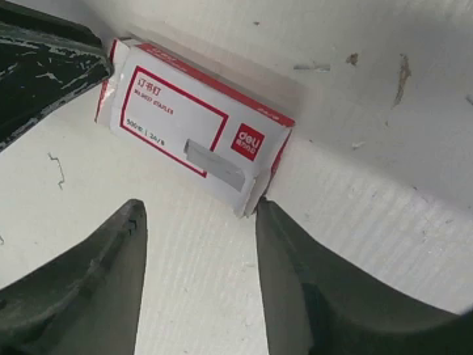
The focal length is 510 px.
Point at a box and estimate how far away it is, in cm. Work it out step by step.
Position in the image: (223, 139)
Edge pixels: (165, 158), (212, 76)
Size in pixels = √((212 − 165)² + (158 − 76)²) = 95 px
Actual size ≈ 3.6 cm
Distance = focal length × actual size ÷ size in pixels = 510 × 3.6 ÷ 95 = 19.3 cm
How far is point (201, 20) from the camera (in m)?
0.186
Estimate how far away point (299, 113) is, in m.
0.177
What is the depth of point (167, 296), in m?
0.241
